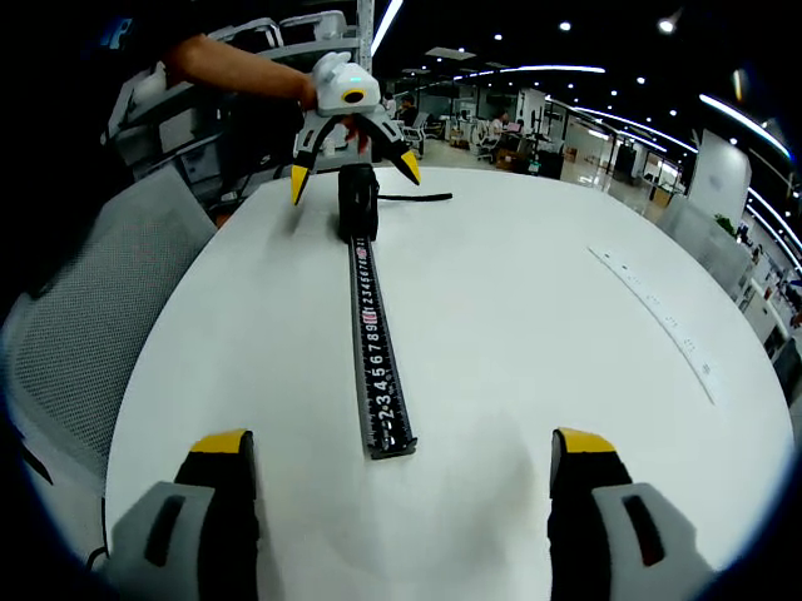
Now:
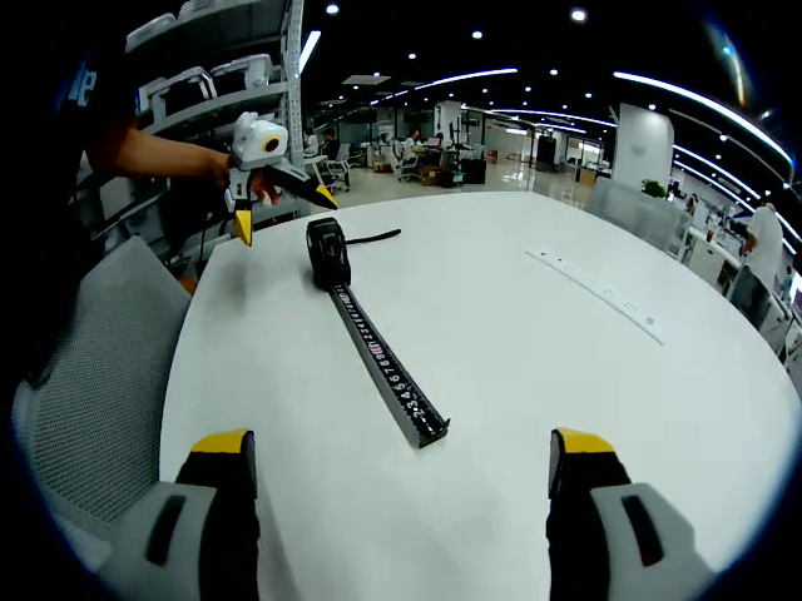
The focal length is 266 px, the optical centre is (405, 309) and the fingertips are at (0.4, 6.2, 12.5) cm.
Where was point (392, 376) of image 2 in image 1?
[375, 356]
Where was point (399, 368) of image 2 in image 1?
[386, 348]
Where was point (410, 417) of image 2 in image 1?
[372, 417]
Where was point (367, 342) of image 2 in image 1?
[363, 307]
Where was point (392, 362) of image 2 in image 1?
[383, 338]
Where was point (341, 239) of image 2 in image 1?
[372, 188]
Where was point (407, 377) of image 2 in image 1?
[392, 362]
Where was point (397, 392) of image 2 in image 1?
[371, 379]
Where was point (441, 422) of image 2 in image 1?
[408, 436]
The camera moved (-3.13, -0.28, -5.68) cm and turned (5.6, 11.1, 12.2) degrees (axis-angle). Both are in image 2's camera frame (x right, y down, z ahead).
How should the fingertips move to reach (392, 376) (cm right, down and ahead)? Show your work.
Same point in image 1: (375, 356)
Lens distortion: small
Without the rotation = (375, 356) rotated by (-5.6, -11.1, -12.2) degrees = (334, 397)
Disparity in x = 334 - 392 = -58 px
Pixels from centre = 334 - 405 = -71 px
Depth = (focal length * move right - pixels from centre * move ahead) / disparity = (266 * (-3.13) - (-71) * (-5.68)) / (-58) = (-832.58 - 403.28) / (-58) = -1235.86 / (-58) = 21.3 cm
Right of the camera = (x - centre x) * depth / focal length = (392 - 405) * 21.3 / 266 = -1.0 cm
Down from the camera = (y - centre y) * depth / focal length = (376 - 309) * 21.3 / 266 = 5.4 cm
From the fingertips = (right, down, depth) - fingertips = (-1.0, 5.4, 21.3) - (0.4, 6.2, 12.5) = (-1.4, -0.8, 8.8) cm
Is that point where the fingertips would close? no
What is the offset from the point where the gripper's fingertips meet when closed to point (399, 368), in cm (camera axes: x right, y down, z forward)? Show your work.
Same point in image 1: (386, 348)
Lens distortion: small
Without the rotation = (386, 348) rotated by (-5.6, -11.1, -12.2) degrees = (344, 386)
Disparity in x = 344 - 399 = -55 px
Pixels from centre = 344 - 405 = -61 px
Depth = (focal length * move right - pixels from centre * move ahead) / disparity = (266 * (-3.13) - (-61) * (-5.68)) / (-55) = (-832.58 - 346.48) / (-55) = -1179.06 / (-55) = 21.4 cm
Right of the camera = (x - centre x) * depth / focal length = (399 - 405) * 21.4 / 266 = -0.5 cm
Down from the camera = (y - centre y) * depth / focal length = (368 - 309) * 21.4 / 266 = 4.7 cm
From the fingertips = (right, down, depth) - fingertips = (-0.5, 4.7, 21.4) - (0.4, 6.2, 12.5) = (-0.9, -1.5, 8.9) cm
Is that point where the fingertips would close? no
